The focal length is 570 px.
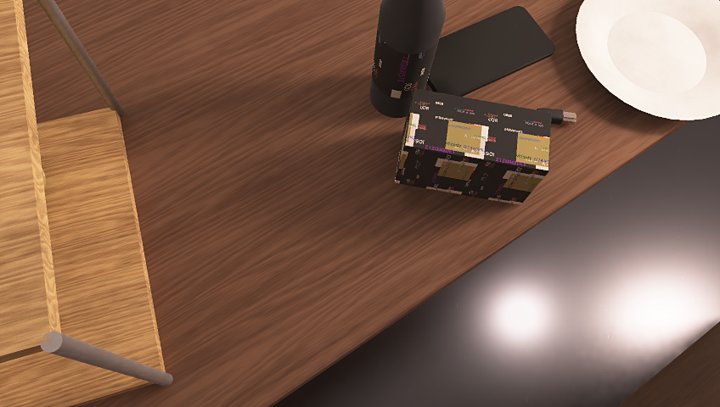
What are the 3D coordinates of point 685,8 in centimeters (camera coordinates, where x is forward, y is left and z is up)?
(69.9, -40.1, 24.1)

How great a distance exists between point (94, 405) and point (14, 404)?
6.4cm

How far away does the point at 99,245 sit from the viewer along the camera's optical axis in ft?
1.785

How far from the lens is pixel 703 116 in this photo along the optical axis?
24.67 inches

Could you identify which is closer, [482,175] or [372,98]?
[482,175]

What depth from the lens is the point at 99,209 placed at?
55.8cm

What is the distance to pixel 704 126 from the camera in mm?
1516

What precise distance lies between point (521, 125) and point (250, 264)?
29.4 cm

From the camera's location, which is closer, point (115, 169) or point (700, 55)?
point (115, 169)

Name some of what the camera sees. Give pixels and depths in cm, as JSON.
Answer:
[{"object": "box", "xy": [474, 147], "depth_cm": 52.5}, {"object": "phone", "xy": [487, 52], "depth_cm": 66.1}, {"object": "plate", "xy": [655, 53], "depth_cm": 67.8}, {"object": "plug", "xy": [560, 116], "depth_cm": 62.7}]

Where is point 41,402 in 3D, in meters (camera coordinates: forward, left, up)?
(0.489, 0.275, -0.172)

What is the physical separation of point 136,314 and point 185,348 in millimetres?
55

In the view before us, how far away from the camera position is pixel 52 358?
503mm

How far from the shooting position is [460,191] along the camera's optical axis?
59.0 cm

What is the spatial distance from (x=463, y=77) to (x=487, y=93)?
0.111 feet

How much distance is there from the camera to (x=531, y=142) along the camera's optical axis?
530 mm

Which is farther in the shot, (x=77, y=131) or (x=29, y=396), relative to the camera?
(x=77, y=131)

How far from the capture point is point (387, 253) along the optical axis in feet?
1.873
